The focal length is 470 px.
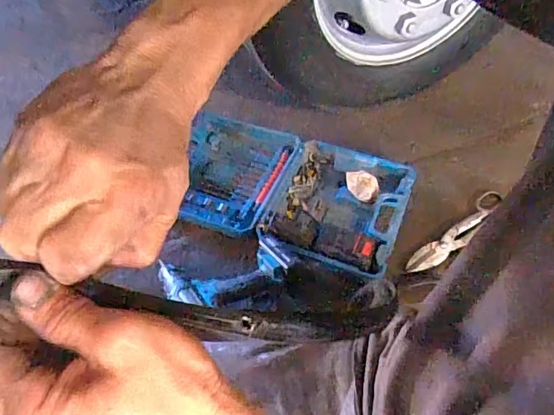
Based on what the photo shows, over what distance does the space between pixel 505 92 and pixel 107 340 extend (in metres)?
1.127

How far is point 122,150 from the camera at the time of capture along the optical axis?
21.3 cm

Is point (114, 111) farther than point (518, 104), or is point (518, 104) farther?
point (518, 104)

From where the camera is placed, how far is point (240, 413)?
8.76 inches

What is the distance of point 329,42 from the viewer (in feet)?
3.239

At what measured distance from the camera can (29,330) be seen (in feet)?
0.694

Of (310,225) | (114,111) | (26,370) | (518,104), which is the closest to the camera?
(26,370)

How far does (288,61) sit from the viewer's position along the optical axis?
1.017 meters

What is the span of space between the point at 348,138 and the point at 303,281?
52.2 centimetres

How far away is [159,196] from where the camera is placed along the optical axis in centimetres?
21.8

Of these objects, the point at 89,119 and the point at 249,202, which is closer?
the point at 89,119

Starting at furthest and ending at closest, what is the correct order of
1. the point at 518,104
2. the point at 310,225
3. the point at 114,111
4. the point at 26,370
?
the point at 518,104 → the point at 310,225 → the point at 114,111 → the point at 26,370

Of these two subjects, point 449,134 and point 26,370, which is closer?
point 26,370

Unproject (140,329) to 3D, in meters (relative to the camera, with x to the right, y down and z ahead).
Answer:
(-0.061, 0.055, 0.209)

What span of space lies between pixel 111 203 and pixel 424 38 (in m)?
0.964

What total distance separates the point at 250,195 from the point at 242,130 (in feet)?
0.578

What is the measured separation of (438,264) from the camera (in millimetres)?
849

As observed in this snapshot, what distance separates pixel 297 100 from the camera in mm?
1101

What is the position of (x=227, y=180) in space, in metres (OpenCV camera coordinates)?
(-0.103, -0.056, 0.970)

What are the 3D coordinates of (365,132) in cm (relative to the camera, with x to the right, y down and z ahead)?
(22.4, -18.7, 117.9)

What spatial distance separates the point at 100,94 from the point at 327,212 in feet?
2.360

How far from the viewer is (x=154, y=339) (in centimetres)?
20.9

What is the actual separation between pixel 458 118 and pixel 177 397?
110.3 cm
